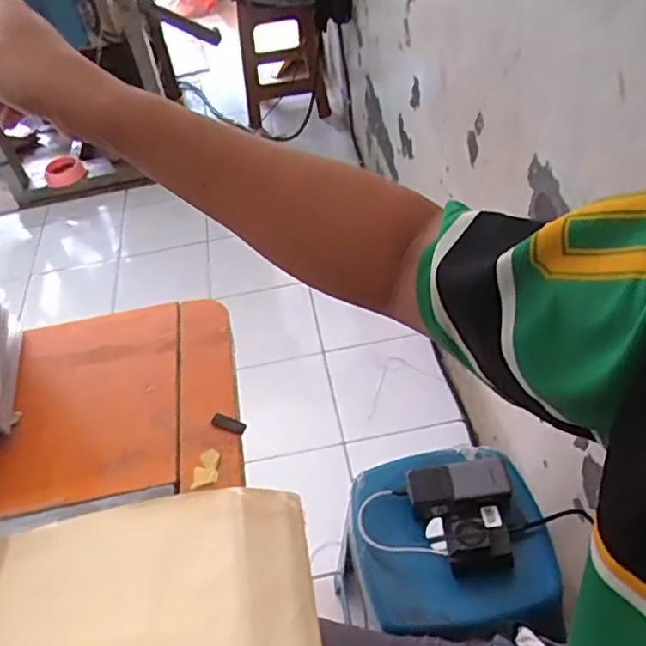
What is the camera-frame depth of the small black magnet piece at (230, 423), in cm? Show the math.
Edges: (212, 418), (245, 430)
Actual size across the line of sight: about 3.0 cm
Apparent size = sqrt((245 - 212)^2 + (430 - 418)^2) = 35 px
Focal length: about 620 px
Depth = focal length * actual size / apparent size = 620 * 3.0 / 35 = 53.1 cm
